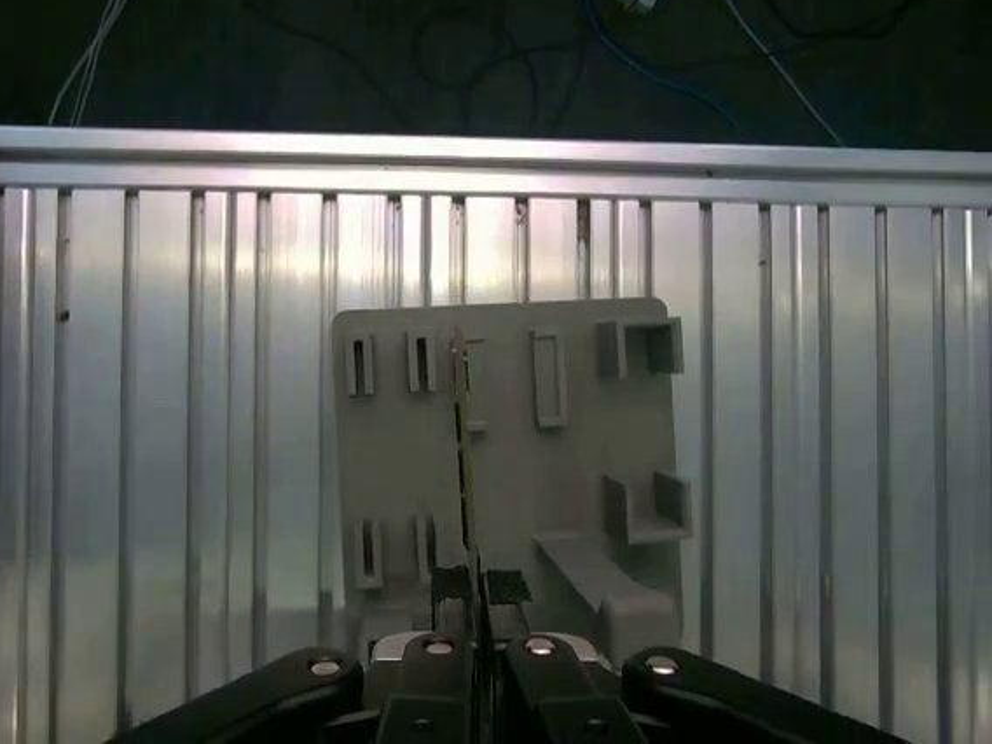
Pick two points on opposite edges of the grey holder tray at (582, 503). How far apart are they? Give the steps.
Real span ≈ 19.7 cm
Edge pixels: (341, 492), (676, 477)
Span in the image = √((676 - 341)² + (492 - 477)²) = 335 px
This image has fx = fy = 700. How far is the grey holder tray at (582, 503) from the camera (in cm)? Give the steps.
Depth = focal length · real span / span in the image = 700 · 19.7 / 335 = 41.2 cm
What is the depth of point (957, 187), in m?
0.45
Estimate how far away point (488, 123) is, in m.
1.28
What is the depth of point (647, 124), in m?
1.30
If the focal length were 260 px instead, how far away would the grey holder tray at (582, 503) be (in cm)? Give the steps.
Depth = focal length · real span / span in the image = 260 · 19.7 / 335 = 15.3 cm
